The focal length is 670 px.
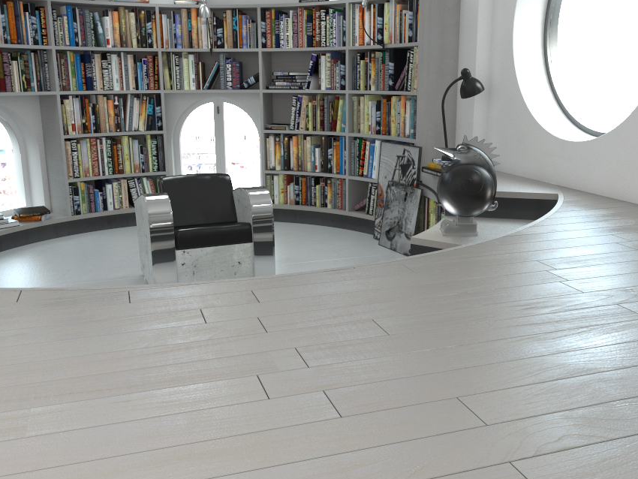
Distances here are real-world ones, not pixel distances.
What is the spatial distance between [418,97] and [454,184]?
179 centimetres

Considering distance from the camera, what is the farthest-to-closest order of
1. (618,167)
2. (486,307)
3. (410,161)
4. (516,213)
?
(410,161) → (516,213) → (618,167) → (486,307)

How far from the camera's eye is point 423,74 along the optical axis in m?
5.17

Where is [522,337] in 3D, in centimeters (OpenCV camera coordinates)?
(56, 27, 182)

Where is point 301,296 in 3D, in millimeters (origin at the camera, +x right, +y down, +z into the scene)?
(-58, 186, 2194)

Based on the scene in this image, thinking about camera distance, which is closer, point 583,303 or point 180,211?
point 583,303

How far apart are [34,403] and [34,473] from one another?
0.96 feet

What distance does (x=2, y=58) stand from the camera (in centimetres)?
551

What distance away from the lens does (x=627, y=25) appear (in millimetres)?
28992

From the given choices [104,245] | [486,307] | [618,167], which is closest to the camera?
[486,307]

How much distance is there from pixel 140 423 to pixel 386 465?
53 centimetres

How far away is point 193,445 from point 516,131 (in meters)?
4.03

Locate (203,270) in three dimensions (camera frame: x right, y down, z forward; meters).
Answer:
(-0.76, 0.20, 4.40)

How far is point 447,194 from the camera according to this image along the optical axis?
12.0 ft

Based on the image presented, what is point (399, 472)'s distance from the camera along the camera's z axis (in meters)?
1.21

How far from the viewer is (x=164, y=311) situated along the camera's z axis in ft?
6.79

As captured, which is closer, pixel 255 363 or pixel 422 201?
pixel 255 363

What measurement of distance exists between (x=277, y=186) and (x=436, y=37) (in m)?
2.21

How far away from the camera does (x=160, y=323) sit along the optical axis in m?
1.97

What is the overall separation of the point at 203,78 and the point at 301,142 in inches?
45.4

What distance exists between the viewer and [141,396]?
1.52m

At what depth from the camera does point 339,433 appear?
1.35 metres
